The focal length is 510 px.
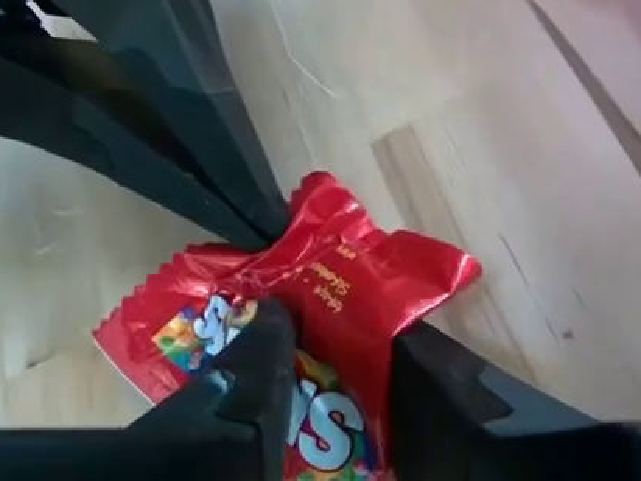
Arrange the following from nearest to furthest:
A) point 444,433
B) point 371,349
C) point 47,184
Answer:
1. point 444,433
2. point 371,349
3. point 47,184

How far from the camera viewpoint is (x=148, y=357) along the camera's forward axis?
0.114 meters

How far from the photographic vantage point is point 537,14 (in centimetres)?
10.6

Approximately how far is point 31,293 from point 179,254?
64 mm

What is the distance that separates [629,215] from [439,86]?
4.5 cm

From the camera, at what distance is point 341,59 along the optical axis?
0.400 ft

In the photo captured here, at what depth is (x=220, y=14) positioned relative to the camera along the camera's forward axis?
0.463 feet

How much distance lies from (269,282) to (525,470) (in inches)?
2.56

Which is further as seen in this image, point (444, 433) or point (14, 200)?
point (14, 200)

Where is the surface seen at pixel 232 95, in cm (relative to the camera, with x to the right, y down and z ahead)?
(-1.8, -3.0, 10.3)

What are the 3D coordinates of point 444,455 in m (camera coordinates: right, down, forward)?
(0.017, 0.030, 0.072)

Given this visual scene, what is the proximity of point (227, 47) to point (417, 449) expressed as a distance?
4.36 inches

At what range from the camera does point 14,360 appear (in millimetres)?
145

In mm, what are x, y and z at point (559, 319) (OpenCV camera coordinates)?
(43, 14, 93)

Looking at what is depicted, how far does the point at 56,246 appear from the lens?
0.484ft

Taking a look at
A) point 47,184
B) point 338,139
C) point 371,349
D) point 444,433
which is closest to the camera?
point 444,433

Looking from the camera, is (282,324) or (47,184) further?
(47,184)

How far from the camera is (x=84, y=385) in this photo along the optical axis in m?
0.133

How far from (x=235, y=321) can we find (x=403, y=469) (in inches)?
1.75

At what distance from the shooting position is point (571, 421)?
0.205 feet

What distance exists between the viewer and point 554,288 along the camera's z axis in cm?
9.5

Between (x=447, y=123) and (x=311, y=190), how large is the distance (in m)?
0.032
